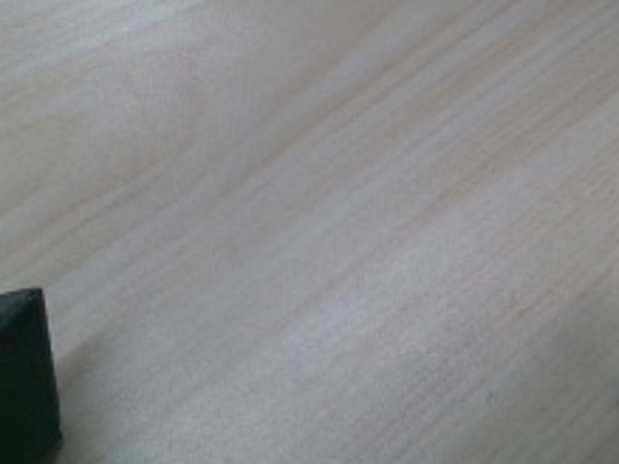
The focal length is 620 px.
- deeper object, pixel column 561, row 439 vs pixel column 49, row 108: Pixel column 49, row 108
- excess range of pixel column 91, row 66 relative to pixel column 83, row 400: 0.037 metres
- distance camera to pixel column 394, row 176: 0.127 metres
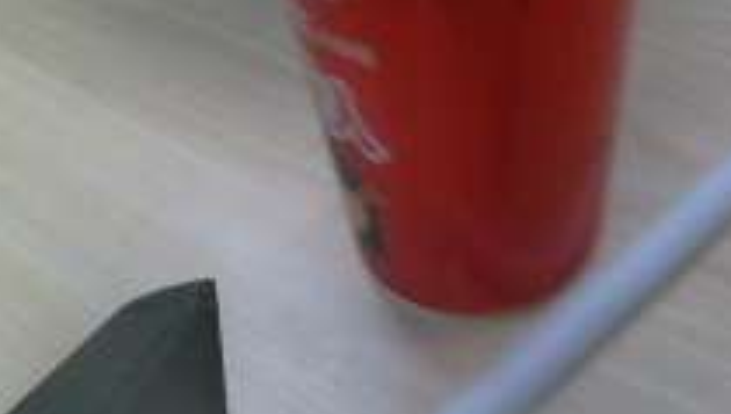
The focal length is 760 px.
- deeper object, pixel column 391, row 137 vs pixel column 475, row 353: Pixel column 475, row 353
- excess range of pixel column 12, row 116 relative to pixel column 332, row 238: 0.046 metres
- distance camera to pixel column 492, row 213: 0.140 metres
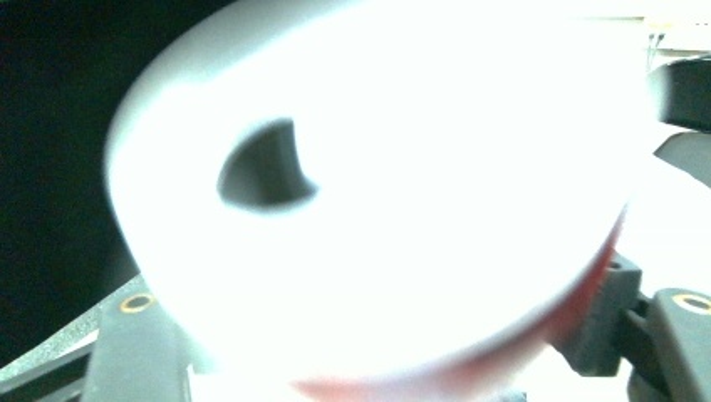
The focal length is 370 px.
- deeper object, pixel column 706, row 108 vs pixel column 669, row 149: Pixel column 669, row 149
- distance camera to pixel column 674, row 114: 0.724 metres
